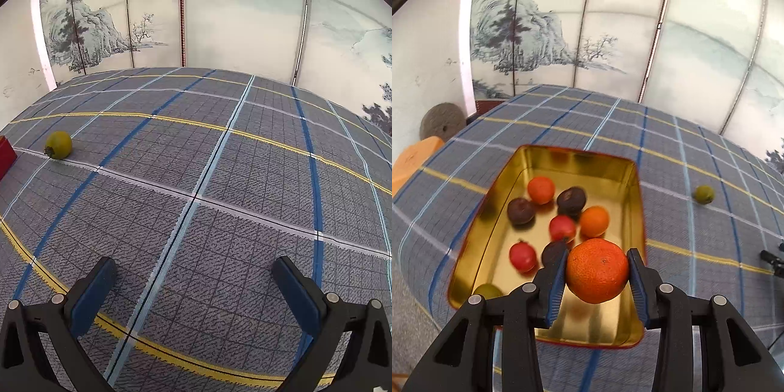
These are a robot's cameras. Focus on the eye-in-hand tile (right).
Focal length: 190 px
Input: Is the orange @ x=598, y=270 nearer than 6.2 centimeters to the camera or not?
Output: No
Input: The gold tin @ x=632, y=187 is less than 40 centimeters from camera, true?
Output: Yes
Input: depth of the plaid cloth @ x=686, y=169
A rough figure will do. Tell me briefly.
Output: Along the camera's viewing axis, the plaid cloth @ x=686, y=169 is 36 centimeters out.
